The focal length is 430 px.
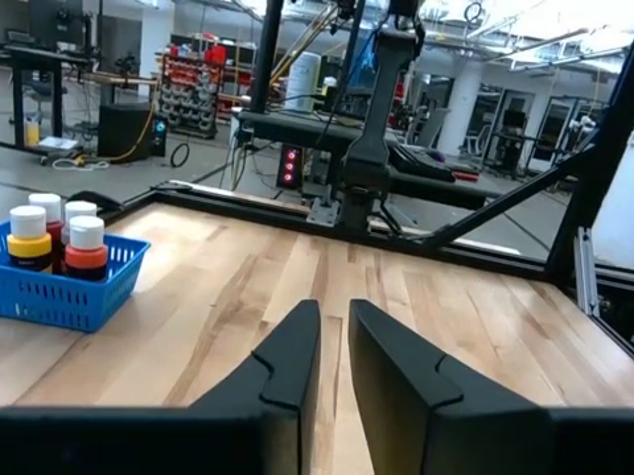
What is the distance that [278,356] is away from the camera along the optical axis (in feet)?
0.24

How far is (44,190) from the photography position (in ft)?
10.34

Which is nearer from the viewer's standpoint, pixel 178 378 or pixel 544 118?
pixel 178 378

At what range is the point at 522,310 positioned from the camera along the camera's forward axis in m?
0.61

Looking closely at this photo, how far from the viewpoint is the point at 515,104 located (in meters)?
4.97

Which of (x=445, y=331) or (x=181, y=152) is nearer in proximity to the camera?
(x=445, y=331)

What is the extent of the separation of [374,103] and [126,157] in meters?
4.23

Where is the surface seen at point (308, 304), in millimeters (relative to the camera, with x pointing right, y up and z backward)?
(-2, -16, -103)

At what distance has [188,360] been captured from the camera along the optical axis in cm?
37.0

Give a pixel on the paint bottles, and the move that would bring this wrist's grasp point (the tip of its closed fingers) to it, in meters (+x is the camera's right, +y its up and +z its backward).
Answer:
(86,256), offset (-0.204, 0.004, -0.248)

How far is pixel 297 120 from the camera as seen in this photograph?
4.019 feet

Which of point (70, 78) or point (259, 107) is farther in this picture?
point (70, 78)

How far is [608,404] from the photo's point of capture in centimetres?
43.1

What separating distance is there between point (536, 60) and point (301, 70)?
4.36 metres

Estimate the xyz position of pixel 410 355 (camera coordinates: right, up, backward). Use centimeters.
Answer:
(1.6, -2.0, -7.4)

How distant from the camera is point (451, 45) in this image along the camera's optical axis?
475.1 cm

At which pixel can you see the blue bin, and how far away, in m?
(17, 302), 0.358 m

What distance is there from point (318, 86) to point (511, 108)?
427.3 centimetres

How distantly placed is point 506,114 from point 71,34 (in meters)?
4.58
